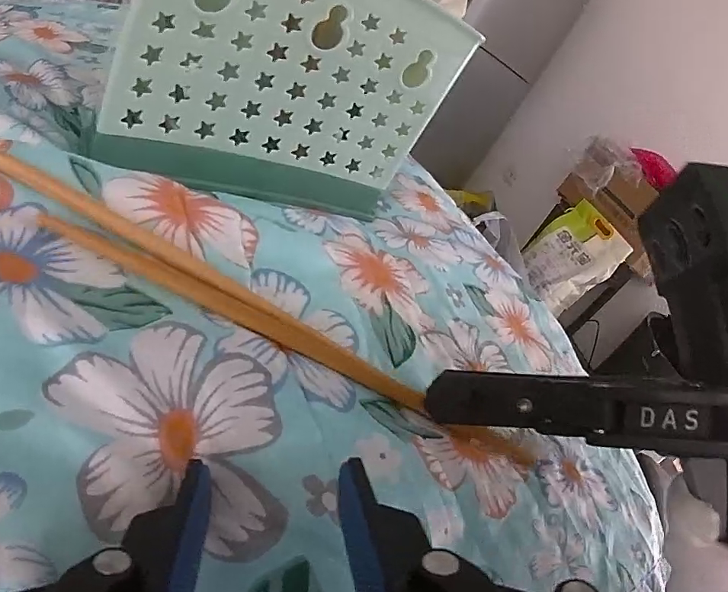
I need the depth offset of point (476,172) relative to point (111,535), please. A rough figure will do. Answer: approximately 227 centimeters
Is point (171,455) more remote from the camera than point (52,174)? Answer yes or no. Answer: no
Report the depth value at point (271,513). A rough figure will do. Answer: approximately 11 centimeters
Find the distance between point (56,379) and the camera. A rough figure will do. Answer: approximately 10 centimeters
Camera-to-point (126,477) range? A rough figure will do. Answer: approximately 10 centimeters
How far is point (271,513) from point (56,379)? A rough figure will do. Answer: approximately 7 centimeters
